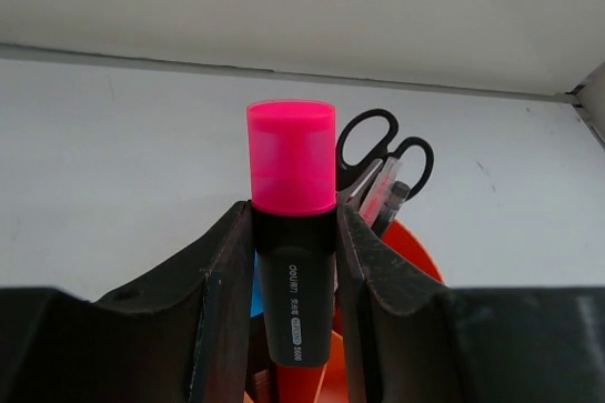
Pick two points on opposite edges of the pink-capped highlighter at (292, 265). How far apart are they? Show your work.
True span ≈ 8.0 cm
Endpoints: (291, 101), (294, 365)
Span in pixels = √((294 − 291)² + (365 − 101)²) = 264 px
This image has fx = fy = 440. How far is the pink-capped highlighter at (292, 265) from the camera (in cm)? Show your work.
Distance = focal length × true span ÷ span in pixels = 440 × 8.0 ÷ 264 = 13.3 cm
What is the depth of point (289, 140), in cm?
12.2
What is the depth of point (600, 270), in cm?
47.8
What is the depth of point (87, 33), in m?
0.40
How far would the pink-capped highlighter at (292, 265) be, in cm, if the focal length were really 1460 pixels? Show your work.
Distance = focal length × true span ÷ span in pixels = 1460 × 8.0 ÷ 264 = 44.2 cm
